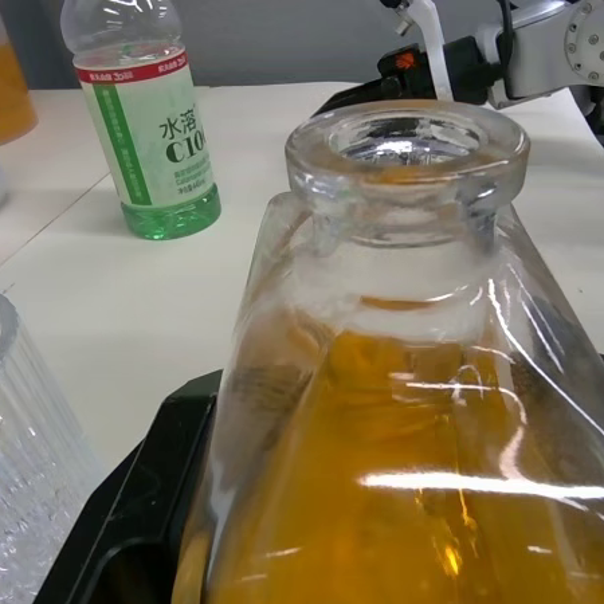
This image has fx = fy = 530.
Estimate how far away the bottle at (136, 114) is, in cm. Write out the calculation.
True size ≈ 5.8 cm
Endpoints: (95, 124), (195, 102)
Size in the image = √((195 − 95)² + (124 − 102)²) = 102 px
Depth = focal length × true size / size in the image = 530 × 5.8 / 102 = 30.1 cm
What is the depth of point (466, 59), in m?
0.36
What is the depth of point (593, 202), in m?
0.34
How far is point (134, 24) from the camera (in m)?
0.27
